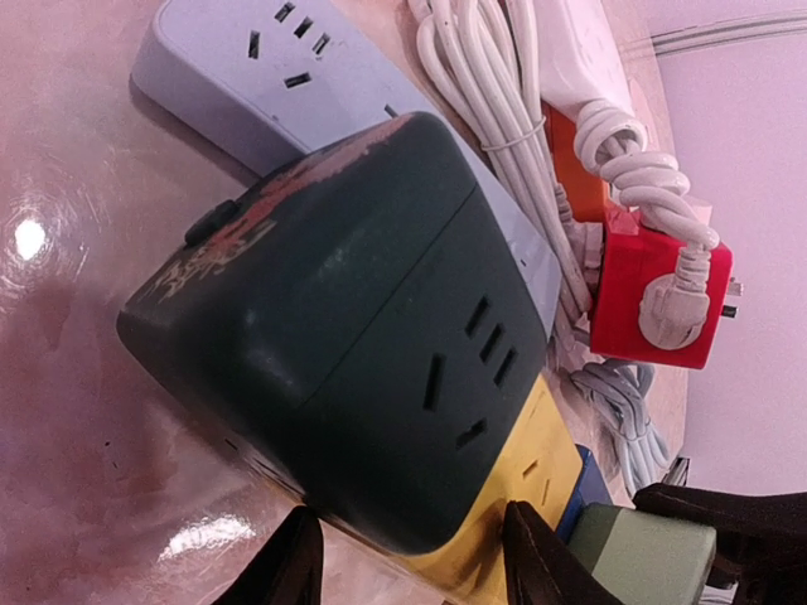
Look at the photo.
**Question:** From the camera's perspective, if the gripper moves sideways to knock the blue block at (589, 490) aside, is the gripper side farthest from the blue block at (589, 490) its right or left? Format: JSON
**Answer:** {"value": "left"}

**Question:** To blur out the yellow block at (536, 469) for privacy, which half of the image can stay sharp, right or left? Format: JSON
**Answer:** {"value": "left"}

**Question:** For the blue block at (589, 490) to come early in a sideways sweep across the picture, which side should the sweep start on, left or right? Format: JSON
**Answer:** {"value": "right"}

